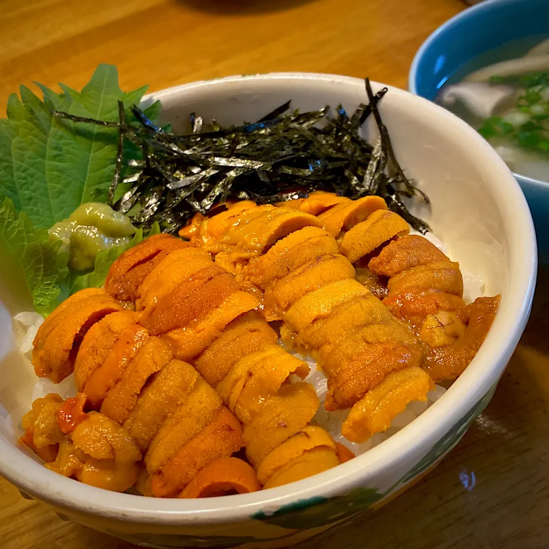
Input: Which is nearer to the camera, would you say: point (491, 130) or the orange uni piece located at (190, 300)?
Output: The orange uni piece located at (190, 300)
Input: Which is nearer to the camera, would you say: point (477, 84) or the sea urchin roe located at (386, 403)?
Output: The sea urchin roe located at (386, 403)
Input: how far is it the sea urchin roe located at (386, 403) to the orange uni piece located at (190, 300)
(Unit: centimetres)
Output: 6.4 centimetres
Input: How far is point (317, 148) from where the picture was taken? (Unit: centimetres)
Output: 29.2 centimetres
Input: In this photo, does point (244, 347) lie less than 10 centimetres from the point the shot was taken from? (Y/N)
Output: N
